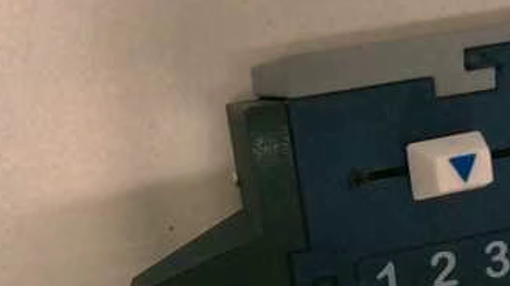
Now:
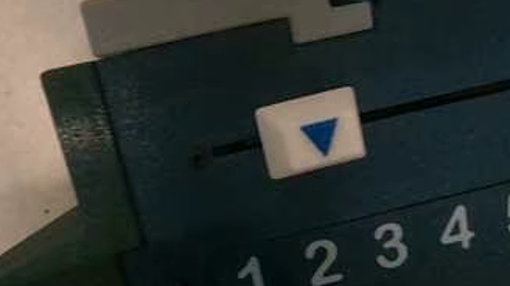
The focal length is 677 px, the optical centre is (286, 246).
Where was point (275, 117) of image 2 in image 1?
[424, 151]
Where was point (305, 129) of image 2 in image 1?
[452, 161]
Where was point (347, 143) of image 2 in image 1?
[481, 174]
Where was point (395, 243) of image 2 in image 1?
[501, 257]
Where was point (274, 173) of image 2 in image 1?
[418, 194]
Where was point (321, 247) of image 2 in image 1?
[443, 257]
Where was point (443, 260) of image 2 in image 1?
out of view
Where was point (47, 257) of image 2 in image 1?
[231, 252]
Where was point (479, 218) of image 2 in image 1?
out of view
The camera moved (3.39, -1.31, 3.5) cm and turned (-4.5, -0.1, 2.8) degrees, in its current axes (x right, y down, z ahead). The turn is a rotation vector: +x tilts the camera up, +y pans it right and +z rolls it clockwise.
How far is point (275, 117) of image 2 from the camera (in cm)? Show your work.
Same point in image 1: (424, 151)
Lens distortion: small
With the camera's turn undone = (424, 151) rotated by (4.5, 0.1, -2.8) degrees = (421, 89)
Parallax in x = 421 - 275 = 146 px
Pixels from centre = 421 - 286 = 135 px
Depth = (focal length * move right - pixels from centre * move ahead) / parallax = (677 * 3.39 - 135 * 3.5) / 146 = (2295.03 - 472.5) / 146 = 1822.53 / 146 = 12.5 cm
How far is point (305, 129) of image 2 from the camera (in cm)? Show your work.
Same point in image 1: (452, 161)
Lens distortion: small
With the camera's turn undone = (452, 161) rotated by (4.5, 0.1, -2.8) degrees = (450, 98)
Parallax in x = 450 - 305 = 145 px
Pixels from centre = 450 - 286 = 164 px
Depth = (focal length * move right - pixels from centre * move ahead) / parallax = (677 * 3.39 - 164 * 3.5) / 145 = (2295.03 - 574) / 145 = 1721.03 / 145 = 11.9 cm
